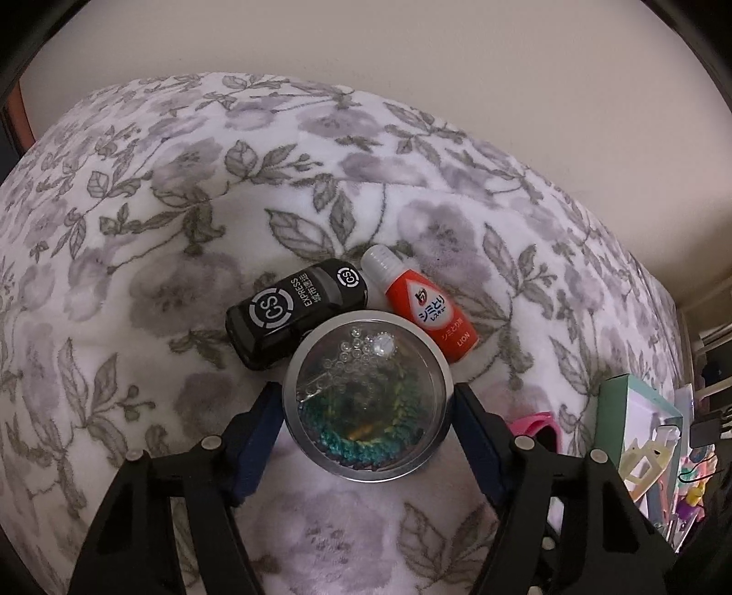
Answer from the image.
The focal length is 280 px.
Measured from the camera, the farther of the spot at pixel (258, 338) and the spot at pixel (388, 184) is the spot at pixel (388, 184).
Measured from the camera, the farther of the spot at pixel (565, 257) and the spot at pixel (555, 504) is the spot at pixel (565, 257).
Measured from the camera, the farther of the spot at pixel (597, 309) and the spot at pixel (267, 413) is the spot at pixel (597, 309).
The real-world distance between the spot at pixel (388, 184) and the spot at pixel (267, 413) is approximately 17.1 centimetres.
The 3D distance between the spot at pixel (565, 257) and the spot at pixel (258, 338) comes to 26.2 centimetres.
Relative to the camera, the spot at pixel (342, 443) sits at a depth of 9.9 centimetres.
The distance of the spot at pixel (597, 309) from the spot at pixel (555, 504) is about 18.1 centimetres.
